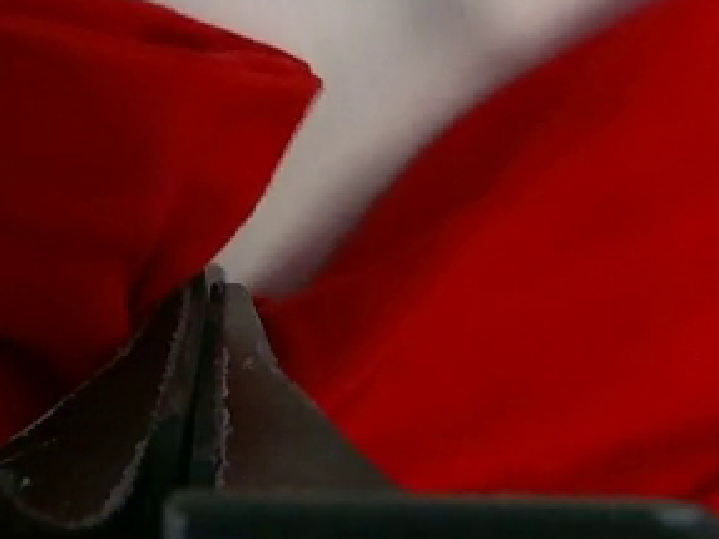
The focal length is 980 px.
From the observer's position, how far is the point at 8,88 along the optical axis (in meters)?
0.122

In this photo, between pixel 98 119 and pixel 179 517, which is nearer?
pixel 179 517

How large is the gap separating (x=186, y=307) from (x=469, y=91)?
65mm

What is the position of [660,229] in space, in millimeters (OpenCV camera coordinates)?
(59, -8, 200)

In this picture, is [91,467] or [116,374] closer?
[91,467]

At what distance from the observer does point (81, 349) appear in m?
0.141

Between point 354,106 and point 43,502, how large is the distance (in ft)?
0.320

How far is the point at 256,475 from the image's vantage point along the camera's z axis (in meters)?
0.079

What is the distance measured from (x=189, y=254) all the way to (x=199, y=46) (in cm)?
3.2

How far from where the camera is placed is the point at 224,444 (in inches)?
3.37

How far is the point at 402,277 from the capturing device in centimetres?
17.2

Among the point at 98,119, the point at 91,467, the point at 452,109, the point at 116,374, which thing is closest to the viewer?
the point at 91,467

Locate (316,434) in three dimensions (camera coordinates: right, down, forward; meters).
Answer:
(-0.004, 0.015, 0.089)

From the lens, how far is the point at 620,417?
215 mm

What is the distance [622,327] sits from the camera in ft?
0.672

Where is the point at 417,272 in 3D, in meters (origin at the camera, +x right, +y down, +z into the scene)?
(0.010, 0.000, 0.173)

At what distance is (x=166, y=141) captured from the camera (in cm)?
13.4

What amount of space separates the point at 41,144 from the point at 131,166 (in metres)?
0.013

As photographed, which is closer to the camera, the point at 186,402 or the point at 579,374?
the point at 186,402

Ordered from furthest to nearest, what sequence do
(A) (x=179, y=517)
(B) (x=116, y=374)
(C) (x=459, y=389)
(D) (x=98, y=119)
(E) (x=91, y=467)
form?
(C) (x=459, y=389) > (D) (x=98, y=119) > (B) (x=116, y=374) > (E) (x=91, y=467) > (A) (x=179, y=517)

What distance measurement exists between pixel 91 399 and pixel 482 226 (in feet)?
0.321

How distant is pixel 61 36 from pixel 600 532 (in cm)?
10.7

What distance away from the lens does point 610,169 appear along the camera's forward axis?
188 mm
